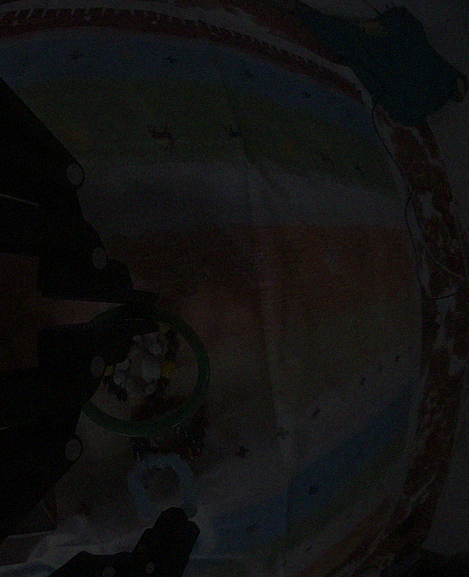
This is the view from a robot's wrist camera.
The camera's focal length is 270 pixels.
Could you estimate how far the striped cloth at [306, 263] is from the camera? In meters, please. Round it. 0.30 meters
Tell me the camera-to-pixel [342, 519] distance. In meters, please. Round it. 0.36 meters
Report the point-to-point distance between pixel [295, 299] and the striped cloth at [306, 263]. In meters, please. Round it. 0.05 meters
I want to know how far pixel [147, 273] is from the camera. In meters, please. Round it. 0.21 meters
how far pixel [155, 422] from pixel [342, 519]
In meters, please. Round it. 0.53 meters
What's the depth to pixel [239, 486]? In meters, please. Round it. 0.24 meters
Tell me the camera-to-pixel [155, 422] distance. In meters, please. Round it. 0.12 meters
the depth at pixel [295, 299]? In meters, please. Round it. 0.29 meters
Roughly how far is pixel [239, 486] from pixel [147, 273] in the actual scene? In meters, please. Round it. 0.25 meters
